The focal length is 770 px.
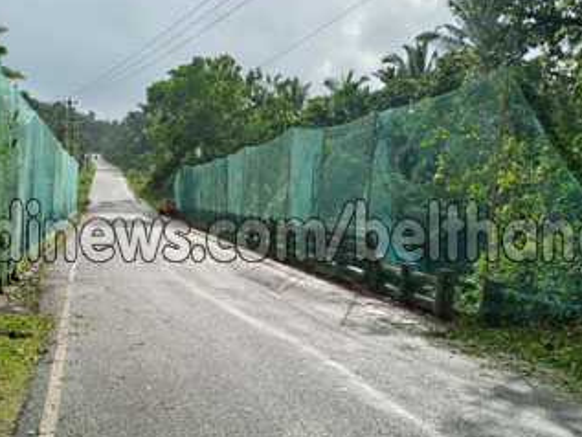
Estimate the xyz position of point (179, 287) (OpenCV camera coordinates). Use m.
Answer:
(-1.94, 1.19, 13.13)

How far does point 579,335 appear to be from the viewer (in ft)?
32.1

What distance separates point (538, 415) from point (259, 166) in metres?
17.1

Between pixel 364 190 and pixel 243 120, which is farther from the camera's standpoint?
pixel 243 120

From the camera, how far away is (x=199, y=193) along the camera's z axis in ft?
121

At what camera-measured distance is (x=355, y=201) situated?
15.3 metres

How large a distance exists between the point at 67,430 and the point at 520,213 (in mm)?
7481

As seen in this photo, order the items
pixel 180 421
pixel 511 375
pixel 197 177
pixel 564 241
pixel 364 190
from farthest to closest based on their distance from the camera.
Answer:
pixel 197 177
pixel 364 190
pixel 564 241
pixel 511 375
pixel 180 421

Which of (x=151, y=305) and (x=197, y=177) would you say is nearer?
(x=151, y=305)

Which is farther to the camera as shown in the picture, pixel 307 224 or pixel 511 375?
pixel 307 224

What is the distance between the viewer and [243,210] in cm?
2516

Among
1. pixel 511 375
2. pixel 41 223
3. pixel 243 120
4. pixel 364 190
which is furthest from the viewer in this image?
pixel 243 120

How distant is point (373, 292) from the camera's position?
14.0 m

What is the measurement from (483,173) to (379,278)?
3430mm

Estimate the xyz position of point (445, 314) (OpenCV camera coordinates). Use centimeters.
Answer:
(223, 141, 1145)

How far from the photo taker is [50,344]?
7.98 meters

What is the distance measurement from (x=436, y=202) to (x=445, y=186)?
0.31 meters

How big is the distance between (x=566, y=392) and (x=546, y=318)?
3.45 meters

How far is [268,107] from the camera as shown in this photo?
63.6m

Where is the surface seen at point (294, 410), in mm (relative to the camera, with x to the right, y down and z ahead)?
(24, 1463, 5859)

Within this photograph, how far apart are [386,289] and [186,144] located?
166ft

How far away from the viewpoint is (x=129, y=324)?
937cm

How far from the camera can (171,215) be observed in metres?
47.1
